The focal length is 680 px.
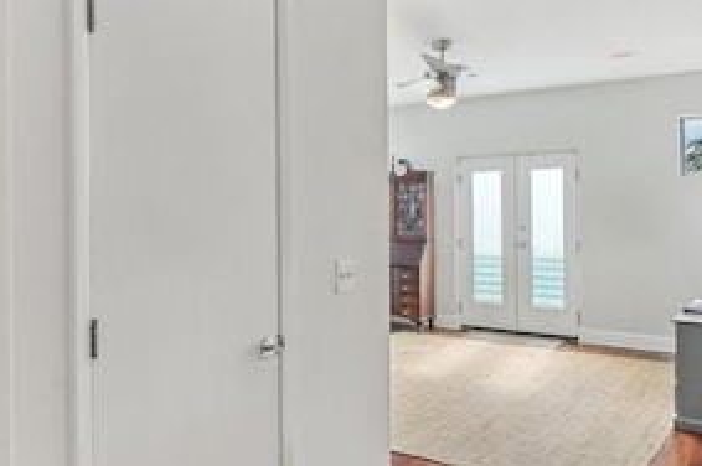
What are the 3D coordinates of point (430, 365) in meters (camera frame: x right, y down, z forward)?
(0.62, 1.15, 6.38)

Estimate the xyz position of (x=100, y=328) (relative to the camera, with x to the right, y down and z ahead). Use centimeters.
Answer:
(-61, 23, 158)

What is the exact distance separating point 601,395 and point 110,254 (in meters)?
4.85

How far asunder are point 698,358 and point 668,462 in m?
0.86

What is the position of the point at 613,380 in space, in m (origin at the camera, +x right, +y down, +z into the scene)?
(2.00, 1.17, 6.21)

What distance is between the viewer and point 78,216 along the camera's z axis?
1495mm

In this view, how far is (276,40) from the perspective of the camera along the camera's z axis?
2.26m

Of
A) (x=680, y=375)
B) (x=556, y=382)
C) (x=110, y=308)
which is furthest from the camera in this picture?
(x=556, y=382)

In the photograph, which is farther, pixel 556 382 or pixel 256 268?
pixel 556 382

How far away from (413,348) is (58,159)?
5.96 meters

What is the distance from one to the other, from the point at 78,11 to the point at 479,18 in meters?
4.10

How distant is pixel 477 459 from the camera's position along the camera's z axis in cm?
410

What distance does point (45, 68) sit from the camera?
4.67ft

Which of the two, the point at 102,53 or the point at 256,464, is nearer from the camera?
the point at 102,53

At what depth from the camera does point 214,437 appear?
1982 mm

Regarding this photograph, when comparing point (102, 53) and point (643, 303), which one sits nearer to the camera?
point (102, 53)

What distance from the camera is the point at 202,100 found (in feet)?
6.27

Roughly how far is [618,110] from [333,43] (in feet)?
19.4

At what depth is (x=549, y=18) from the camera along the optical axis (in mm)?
5309

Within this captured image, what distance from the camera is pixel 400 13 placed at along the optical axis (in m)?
4.97

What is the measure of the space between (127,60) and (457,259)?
7193 millimetres

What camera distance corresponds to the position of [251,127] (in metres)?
2.13

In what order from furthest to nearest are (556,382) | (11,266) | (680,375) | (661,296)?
(661,296), (556,382), (680,375), (11,266)
